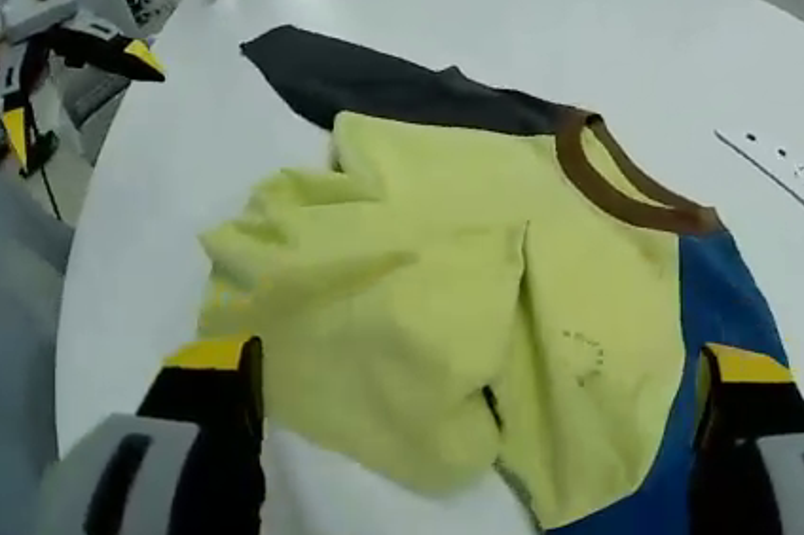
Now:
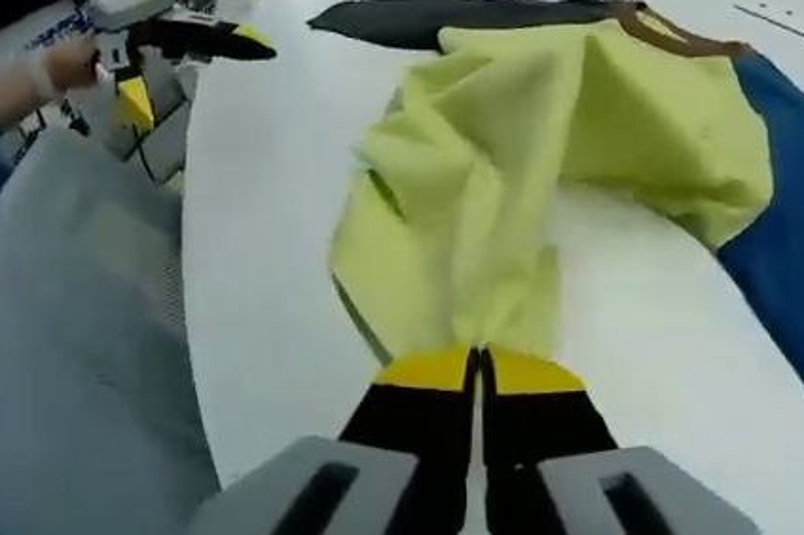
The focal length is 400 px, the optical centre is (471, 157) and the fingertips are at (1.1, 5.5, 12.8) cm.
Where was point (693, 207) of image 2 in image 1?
[538, 467]
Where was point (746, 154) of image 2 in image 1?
[641, 399]
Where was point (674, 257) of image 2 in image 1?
[482, 529]
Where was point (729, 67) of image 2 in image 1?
[673, 248]
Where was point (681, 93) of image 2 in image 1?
[592, 286]
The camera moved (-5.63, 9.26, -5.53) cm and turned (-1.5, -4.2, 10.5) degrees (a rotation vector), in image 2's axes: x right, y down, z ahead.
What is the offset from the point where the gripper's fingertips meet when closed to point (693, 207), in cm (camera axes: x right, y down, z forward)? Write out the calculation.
In image 1: (538, 467)
Lens distortion: too large to triangulate
Depth by eye ≈ 17.8 cm
Right of the camera ≈ 11.1 cm
Down from the camera ≈ 2.5 cm
Offset = (right, down, depth) − fingertips = (11.1, 2.5, 17.8) − (1.1, 5.5, 12.8) = (10.0, -3.0, 5.0) cm
Is that point where the fingertips would close? no
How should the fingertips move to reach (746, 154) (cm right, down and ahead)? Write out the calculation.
In image 1: (641, 399)
Lens distortion: too large to triangulate
Depth by eye ≈ 18.5 cm
Right of the camera ≈ 15.3 cm
Down from the camera ≈ -0.2 cm
Offset = (right, down, depth) − fingertips = (15.3, -0.2, 18.5) − (1.1, 5.5, 12.8) = (14.2, -5.7, 5.7) cm
Is that point where the fingertips would close? no
